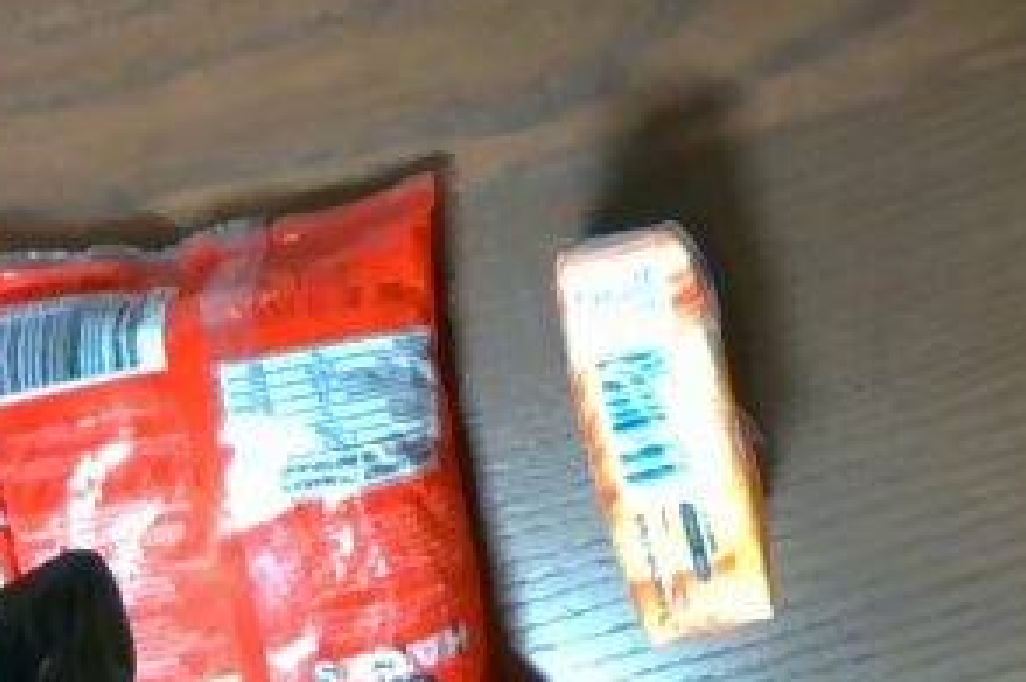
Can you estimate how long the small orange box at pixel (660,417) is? 77 mm
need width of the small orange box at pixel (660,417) 28 mm
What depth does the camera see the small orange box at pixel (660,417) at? 208 mm
